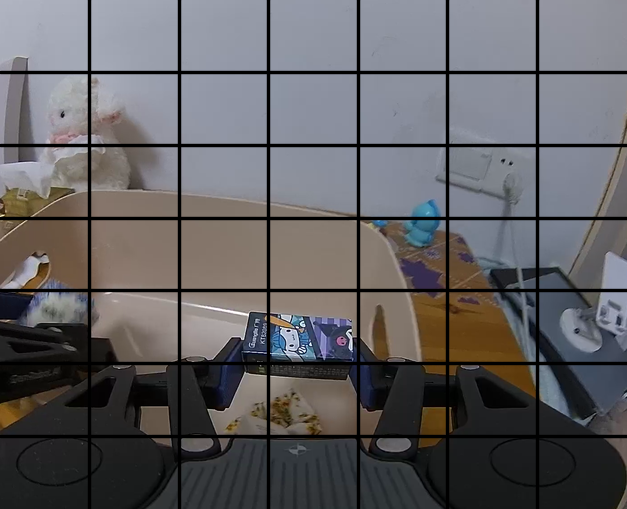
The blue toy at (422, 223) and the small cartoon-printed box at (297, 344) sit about thirty-nine centimetres from each other.
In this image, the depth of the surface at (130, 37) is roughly forty centimetres.
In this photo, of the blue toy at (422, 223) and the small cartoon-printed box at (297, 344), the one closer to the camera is the small cartoon-printed box.
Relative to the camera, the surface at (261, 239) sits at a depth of twenty-eight centimetres.
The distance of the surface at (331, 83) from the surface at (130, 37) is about thirty-four centimetres.
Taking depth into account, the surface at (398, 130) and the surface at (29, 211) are fifty-five centimetres apart.
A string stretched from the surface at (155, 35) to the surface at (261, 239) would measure forty-one centimetres.
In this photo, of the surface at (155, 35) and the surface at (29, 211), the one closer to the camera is the surface at (29, 211).
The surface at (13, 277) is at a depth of thirty centimetres.
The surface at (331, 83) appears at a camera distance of forty-five centimetres.
